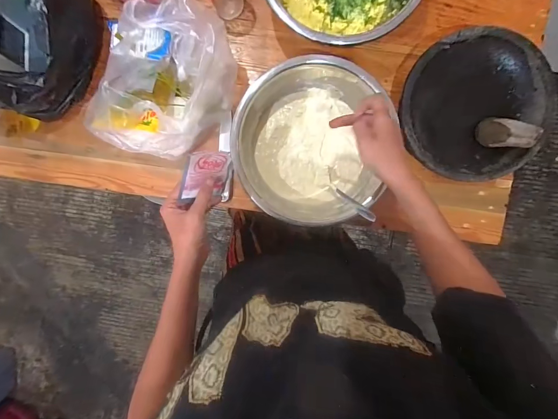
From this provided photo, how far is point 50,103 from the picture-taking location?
1.876ft

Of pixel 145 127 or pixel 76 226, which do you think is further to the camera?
pixel 76 226

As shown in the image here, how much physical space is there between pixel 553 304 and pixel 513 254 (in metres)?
0.258

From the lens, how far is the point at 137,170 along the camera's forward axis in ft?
2.057

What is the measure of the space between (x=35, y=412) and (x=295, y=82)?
197.0cm

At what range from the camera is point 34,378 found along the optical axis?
4.985 feet

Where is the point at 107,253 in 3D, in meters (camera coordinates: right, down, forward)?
(-0.830, 0.213, 1.492)

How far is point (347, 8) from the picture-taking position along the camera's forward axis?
1.816 feet

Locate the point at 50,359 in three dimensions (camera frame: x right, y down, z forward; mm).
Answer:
(-1142, 748, 1536)

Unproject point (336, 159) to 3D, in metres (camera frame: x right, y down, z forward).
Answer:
(0.109, -0.096, 0.590)

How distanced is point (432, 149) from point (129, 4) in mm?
554

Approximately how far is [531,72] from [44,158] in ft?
3.060

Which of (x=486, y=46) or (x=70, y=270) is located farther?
(x=70, y=270)

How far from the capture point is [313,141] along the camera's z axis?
57.9 cm

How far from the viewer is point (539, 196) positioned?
4.451 feet

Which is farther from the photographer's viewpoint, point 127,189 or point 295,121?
point 127,189

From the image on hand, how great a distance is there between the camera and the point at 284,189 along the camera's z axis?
590 millimetres

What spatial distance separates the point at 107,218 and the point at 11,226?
1.671ft

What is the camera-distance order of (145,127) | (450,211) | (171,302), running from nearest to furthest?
(171,302)
(145,127)
(450,211)

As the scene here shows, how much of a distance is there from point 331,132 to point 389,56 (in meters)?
0.182

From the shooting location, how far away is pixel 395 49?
1.897 feet

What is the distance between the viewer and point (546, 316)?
1.389 m

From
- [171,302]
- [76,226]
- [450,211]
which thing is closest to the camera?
[171,302]
